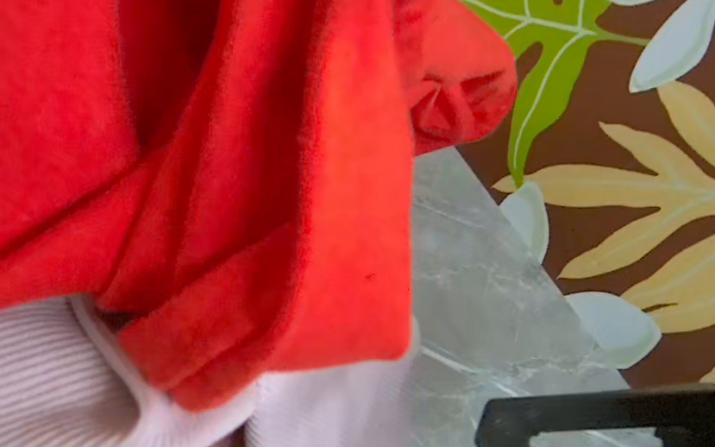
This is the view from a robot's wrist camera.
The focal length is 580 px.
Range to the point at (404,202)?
Approximately 3.7 inches.
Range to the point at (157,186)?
Approximately 3.2 inches.
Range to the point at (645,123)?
Approximately 20.5 inches.
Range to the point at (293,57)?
Approximately 3.3 inches.
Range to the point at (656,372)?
Approximately 21.8 inches.
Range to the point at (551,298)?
Approximately 20.0 inches.
